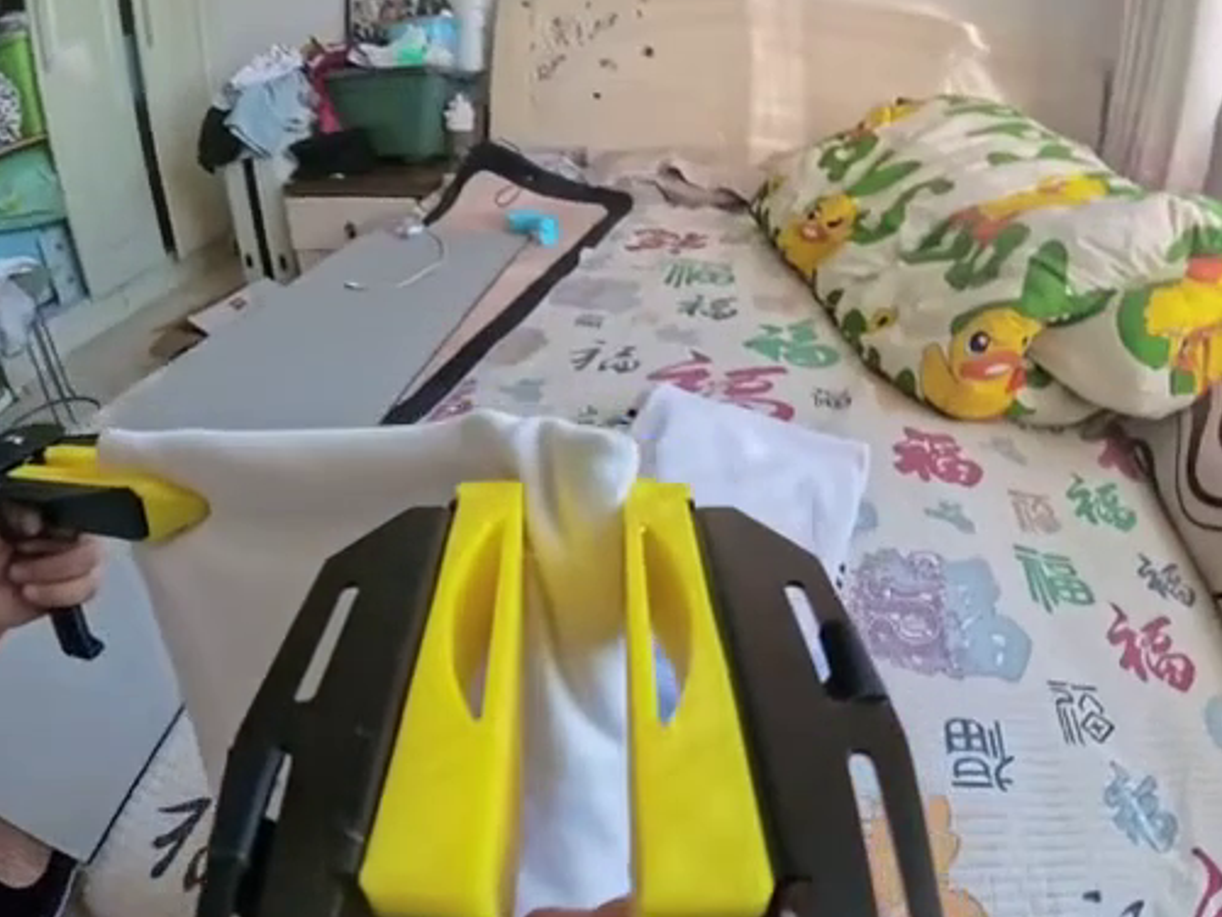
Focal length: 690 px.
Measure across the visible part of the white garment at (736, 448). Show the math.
Actual span ≈ 29.3 cm
Edges: (645, 397), (857, 516)
Span in pixels = √((857 - 645)² + (516 - 397)²) = 243 px
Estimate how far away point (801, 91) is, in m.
1.906
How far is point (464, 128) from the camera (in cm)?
215.7
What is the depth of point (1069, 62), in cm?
161.3
